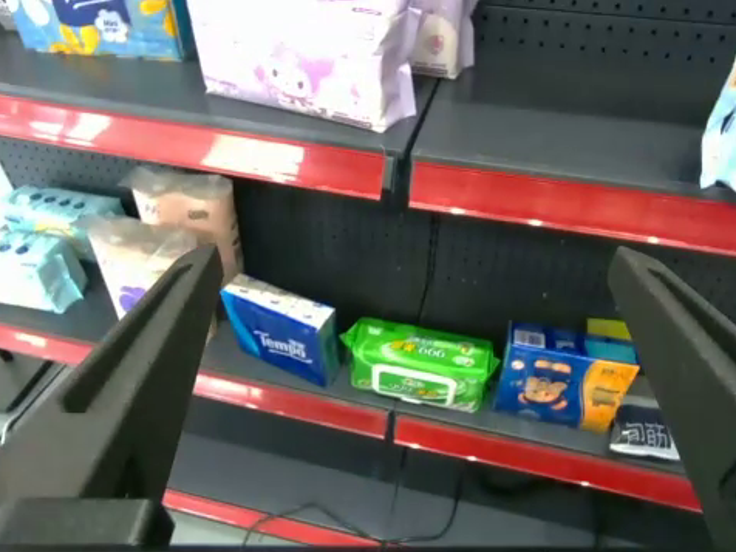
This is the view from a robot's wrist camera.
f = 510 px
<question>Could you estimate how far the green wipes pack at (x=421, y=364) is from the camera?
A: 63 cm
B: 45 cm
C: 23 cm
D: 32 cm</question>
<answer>A</answer>
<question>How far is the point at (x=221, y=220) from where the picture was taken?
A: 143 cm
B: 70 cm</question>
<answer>B</answer>
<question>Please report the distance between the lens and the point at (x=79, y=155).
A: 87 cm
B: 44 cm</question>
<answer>A</answer>
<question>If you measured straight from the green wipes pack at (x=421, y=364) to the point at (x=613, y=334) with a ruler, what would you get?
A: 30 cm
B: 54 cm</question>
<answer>A</answer>
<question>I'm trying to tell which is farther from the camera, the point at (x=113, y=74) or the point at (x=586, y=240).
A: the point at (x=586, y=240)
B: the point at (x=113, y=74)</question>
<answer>A</answer>
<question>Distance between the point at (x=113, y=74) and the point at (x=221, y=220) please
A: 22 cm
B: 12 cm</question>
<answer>A</answer>
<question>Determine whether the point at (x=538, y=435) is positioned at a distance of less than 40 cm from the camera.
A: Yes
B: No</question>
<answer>B</answer>
